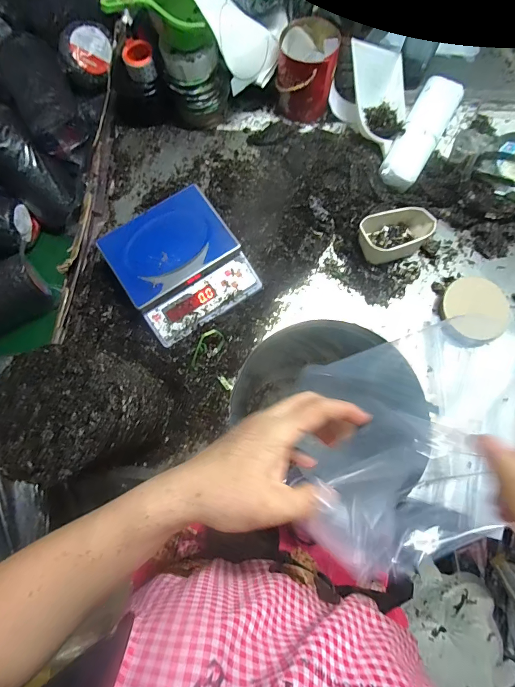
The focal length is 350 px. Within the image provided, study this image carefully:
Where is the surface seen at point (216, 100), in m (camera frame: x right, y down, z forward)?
(-0.106, -0.638, 0.917)

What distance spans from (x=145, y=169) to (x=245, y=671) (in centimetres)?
104.8

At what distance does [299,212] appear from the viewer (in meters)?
0.903

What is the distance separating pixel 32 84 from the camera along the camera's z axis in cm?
128.4

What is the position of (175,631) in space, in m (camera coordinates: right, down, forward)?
(-0.053, 0.184, 0.224)

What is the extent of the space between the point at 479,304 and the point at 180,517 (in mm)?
879

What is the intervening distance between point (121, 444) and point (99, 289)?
0.461 metres

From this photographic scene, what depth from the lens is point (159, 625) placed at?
229 millimetres

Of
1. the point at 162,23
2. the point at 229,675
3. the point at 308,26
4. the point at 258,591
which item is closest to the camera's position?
the point at 229,675

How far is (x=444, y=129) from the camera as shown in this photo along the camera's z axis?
0.942 metres

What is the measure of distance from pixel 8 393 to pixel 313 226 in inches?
29.07

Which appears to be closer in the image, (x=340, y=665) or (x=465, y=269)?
(x=340, y=665)

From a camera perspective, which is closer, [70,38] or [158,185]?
[158,185]

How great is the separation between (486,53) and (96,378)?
4.479 ft

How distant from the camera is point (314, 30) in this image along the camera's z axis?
0.876 metres

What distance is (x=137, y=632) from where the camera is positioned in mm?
224

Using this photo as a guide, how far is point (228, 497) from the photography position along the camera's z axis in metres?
0.232

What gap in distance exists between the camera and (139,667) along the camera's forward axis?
0.199 metres

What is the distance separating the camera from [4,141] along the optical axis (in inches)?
48.53

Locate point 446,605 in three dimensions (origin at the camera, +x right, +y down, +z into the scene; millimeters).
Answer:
(448, 621, 828)

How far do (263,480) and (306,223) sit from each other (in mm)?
782

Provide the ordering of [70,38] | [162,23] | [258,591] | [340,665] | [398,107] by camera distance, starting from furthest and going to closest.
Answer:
[70,38]
[398,107]
[162,23]
[258,591]
[340,665]

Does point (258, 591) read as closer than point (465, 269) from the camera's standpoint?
Yes
